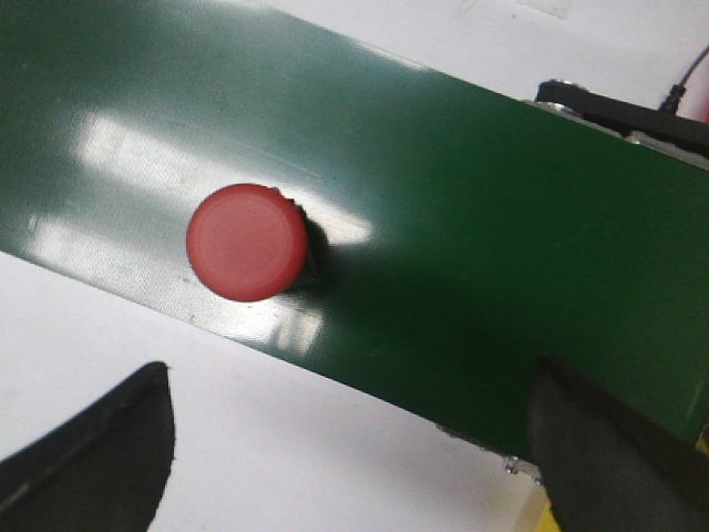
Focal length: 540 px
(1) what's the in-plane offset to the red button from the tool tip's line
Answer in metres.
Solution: left 0.030 / up 0.024
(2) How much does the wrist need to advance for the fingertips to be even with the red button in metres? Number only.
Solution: 0.034
